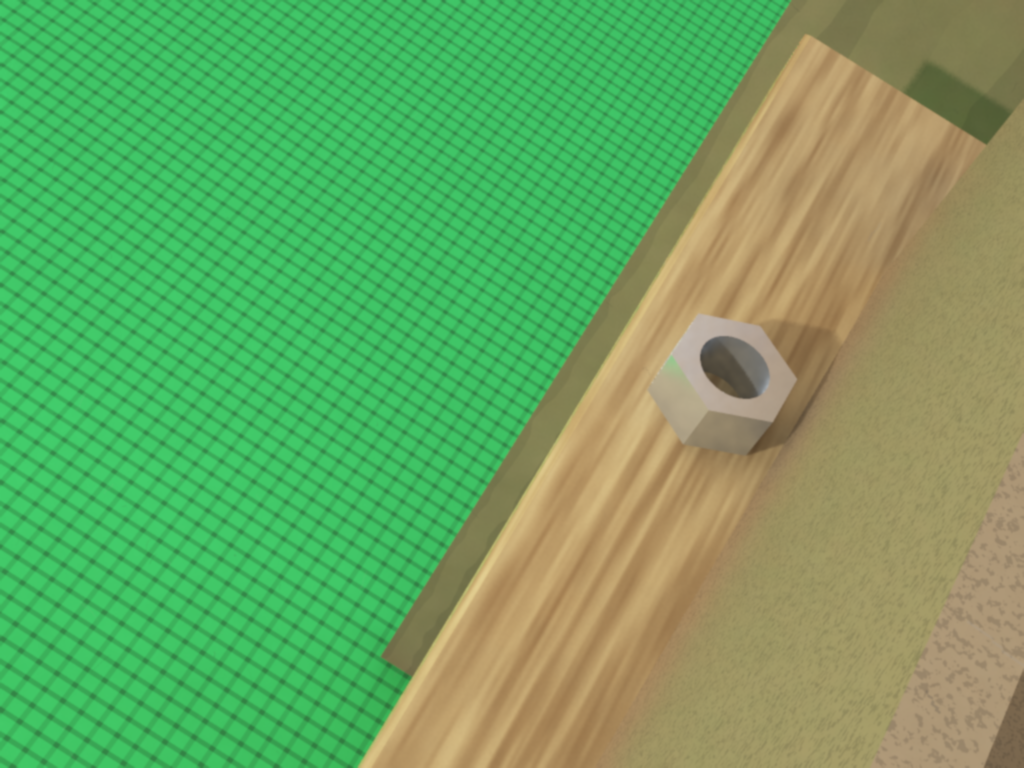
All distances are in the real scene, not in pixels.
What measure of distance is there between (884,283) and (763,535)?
5.87 inches

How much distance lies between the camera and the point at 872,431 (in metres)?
0.366

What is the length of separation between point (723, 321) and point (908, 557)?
0.878 ft

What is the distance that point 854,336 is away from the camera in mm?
531

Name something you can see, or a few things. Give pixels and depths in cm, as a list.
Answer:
- nut [736,365]: 52.1 cm

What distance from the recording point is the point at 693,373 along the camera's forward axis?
0.501 meters

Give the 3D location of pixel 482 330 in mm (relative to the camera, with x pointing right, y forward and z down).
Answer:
(-20, 1311, -37)

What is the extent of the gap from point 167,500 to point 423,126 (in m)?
0.392

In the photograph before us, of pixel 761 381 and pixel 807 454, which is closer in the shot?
pixel 807 454

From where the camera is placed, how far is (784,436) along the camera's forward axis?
20.58 inches

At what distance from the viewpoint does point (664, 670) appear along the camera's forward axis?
43.7cm

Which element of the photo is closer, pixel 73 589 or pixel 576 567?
pixel 576 567

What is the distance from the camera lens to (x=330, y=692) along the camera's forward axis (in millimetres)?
1113

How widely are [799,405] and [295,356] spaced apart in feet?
2.448

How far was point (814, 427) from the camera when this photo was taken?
0.473 m

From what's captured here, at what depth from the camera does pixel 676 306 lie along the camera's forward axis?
1.762 feet

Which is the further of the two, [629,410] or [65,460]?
[65,460]

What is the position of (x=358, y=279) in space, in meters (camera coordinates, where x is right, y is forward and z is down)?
(-0.105, 1.299, -0.072)
